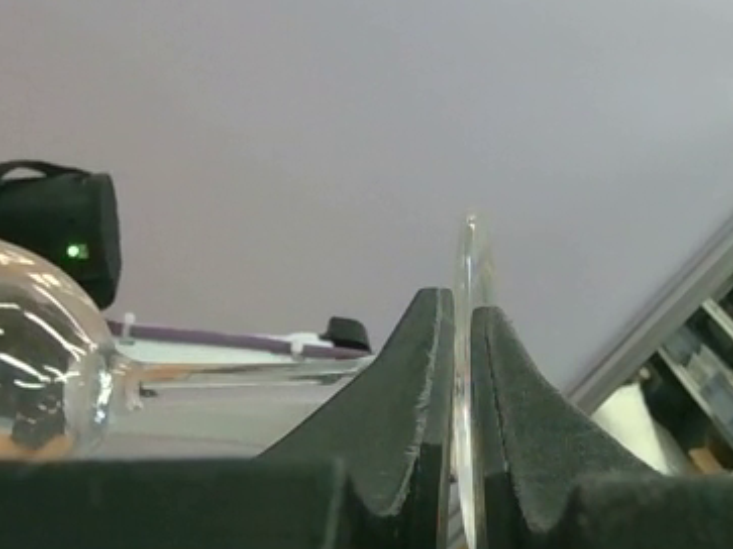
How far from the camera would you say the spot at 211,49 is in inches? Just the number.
29.8

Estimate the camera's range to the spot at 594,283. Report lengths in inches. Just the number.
36.1

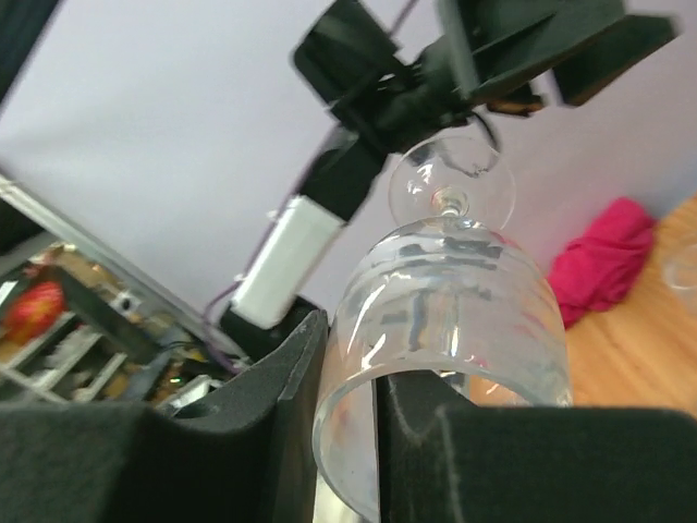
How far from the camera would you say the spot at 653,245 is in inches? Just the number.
28.9

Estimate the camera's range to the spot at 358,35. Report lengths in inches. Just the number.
13.3

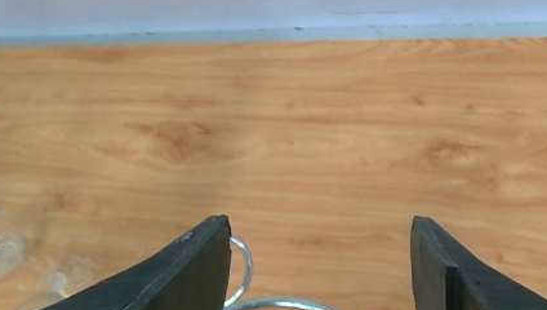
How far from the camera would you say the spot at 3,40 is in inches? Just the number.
35.8

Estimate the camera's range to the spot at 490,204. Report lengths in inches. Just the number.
20.2

